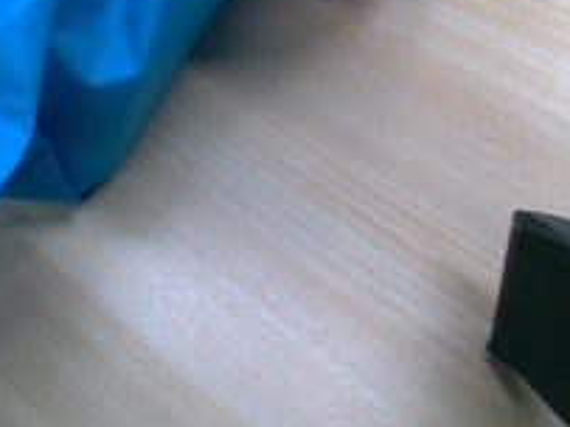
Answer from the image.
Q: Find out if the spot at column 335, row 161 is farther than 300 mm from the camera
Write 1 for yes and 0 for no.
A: 0
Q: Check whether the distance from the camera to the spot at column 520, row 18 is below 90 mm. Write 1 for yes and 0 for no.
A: 0
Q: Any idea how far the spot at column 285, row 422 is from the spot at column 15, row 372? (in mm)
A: 44 mm
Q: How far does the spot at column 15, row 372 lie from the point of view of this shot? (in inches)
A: 3.7 in
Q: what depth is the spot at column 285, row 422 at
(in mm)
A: 97 mm
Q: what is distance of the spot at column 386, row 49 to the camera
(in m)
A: 0.136 m
